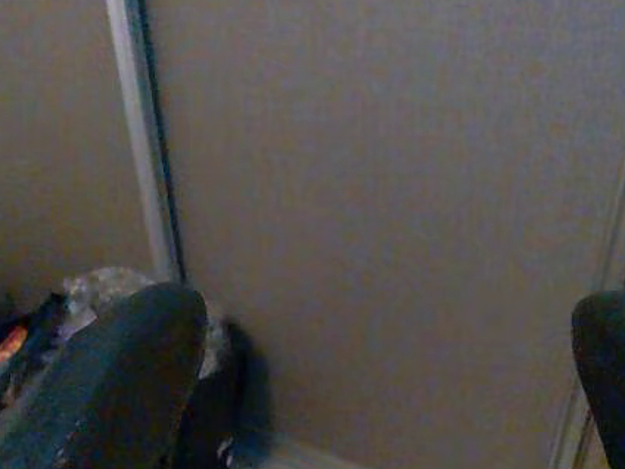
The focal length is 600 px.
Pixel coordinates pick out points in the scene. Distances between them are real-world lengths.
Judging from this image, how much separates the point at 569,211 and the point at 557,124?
8.9cm

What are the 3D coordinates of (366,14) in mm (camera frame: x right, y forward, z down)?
(56, 633, -227)

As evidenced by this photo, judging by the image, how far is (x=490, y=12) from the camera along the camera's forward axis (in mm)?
570

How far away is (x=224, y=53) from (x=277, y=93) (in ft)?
0.27

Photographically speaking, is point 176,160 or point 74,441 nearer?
point 74,441

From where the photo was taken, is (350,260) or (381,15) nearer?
(381,15)

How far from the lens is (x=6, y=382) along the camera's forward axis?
0.81 m

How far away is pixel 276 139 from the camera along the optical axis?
0.76m

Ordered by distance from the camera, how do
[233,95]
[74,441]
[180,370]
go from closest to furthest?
[74,441], [180,370], [233,95]

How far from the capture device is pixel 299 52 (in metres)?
0.69

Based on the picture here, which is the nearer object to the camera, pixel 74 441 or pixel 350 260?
pixel 74 441

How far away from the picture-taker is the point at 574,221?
0.60 metres

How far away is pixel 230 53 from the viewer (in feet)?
2.42

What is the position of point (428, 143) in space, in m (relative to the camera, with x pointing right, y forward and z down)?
(0.125, 0.652, -0.097)

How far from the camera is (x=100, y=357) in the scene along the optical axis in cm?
7.2

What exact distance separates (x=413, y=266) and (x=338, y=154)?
0.16 m

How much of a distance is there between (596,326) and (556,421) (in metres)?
0.69

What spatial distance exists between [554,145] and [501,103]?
0.216 feet

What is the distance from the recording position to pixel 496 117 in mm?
603

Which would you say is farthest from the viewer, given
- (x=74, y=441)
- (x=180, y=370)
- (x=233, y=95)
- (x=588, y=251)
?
(x=233, y=95)

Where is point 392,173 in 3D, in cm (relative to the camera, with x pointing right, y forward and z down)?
(9.2, 68.7, -6.9)

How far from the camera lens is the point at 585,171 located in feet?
1.89

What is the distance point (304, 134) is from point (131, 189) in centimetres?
29.8
